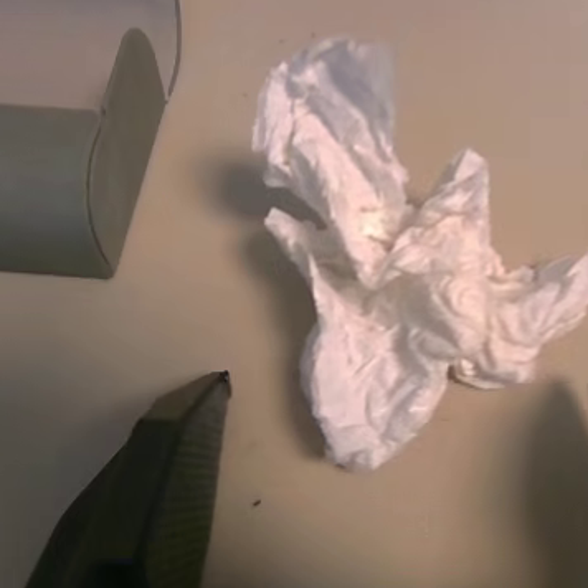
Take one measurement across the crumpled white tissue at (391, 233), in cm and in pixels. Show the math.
Actual span ≈ 7.4 cm
Edge pixels: (291, 58), (480, 387)
Span in the image = √((480 - 291)² + (387 - 58)²) = 379 px
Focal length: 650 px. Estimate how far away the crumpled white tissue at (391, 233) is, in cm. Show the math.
Distance = focal length · actual span / span in the image = 650 · 7.4 / 379 = 12.7 cm
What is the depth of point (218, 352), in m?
0.136
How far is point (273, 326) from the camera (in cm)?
14.0
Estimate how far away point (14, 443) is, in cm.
12.3
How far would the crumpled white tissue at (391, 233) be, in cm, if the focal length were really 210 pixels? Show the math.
Distance = focal length · actual span / span in the image = 210 · 7.4 / 379 = 4.1 cm
